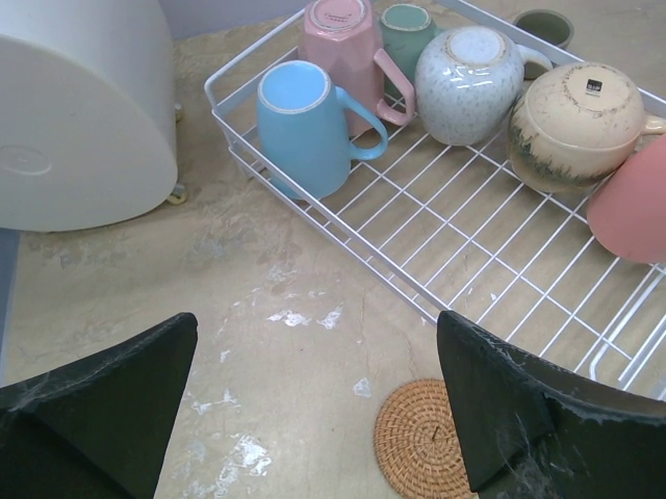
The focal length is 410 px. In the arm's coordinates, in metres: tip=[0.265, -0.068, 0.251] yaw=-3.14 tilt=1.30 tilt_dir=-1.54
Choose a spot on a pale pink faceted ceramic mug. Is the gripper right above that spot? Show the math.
Pale pink faceted ceramic mug: at (340, 41)
Going straight down, the gripper lands at: (348, 399)
Error right in the picture ≈ 0.005 m
Error up in the picture ≈ 0.259 m
Picture right, in the arm's axes = (cos(yaw), sin(yaw)) = (cos(-3.14), sin(-3.14)) = (-1.000, -0.002)
Picture up, in the arm's axes = (-sin(yaw), cos(yaw)) = (0.002, -1.000)
Move = error right × picture right + error up × picture up = 0.005 × (-1.000, -0.002) + 0.259 × (0.002, -1.000) = (-0.004, -0.259) m
Target = tip + move = (0.265, -0.068) + (-0.004, -0.259) = (0.261, -0.327) m
Distance to move = √((-0.004)² + (-0.259)²) = 0.259 m
Lined up (within 0.02 m)? 0.259 ≥ 0.02, so no
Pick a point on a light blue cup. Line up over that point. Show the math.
Light blue cup: at (304, 135)
Going straight down, the gripper lands at: (348, 399)
Error right in the picture ≈ -0.026 m
Error up in the picture ≈ 0.185 m
Picture right, in the arm's axes = (cos(yaw), sin(yaw)) = (cos(-3.14), sin(-3.14)) = (-1.000, -0.002)
Picture up, in the arm's axes = (-sin(yaw), cos(yaw)) = (0.002, -1.000)
Move = error right × picture right + error up × picture up = -0.026 × (-1.000, -0.002) + 0.185 × (0.002, -1.000) = (0.026, -0.185) m
Target = tip + move = (0.265, -0.068) + (0.026, -0.185) = (0.291, -0.253) m
Distance to move = √(0.026² + (-0.185)²) = 0.187 m
Lined up to begin with (within 0.02 m)? 0.187 ≥ 0.02, so no
